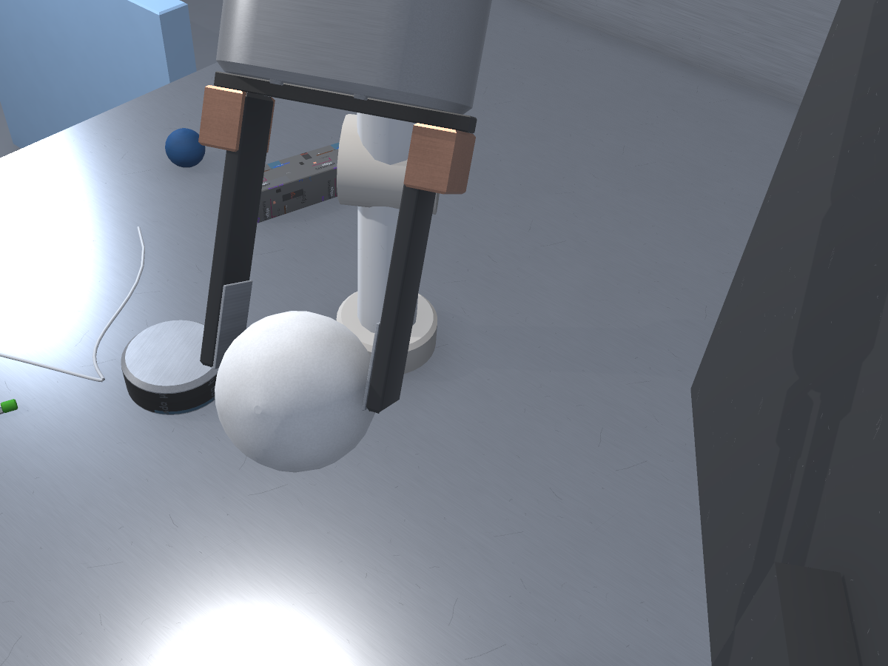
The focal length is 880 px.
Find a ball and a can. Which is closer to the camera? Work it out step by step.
Ball: pixel (294, 391), depth ≈ 33.5 cm
Can: pixel (169, 368), depth ≈ 72.1 cm
Comparison: 33.5 < 72.1
Answer: ball
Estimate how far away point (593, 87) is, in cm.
118.7
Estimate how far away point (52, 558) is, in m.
0.630
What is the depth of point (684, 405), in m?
0.779
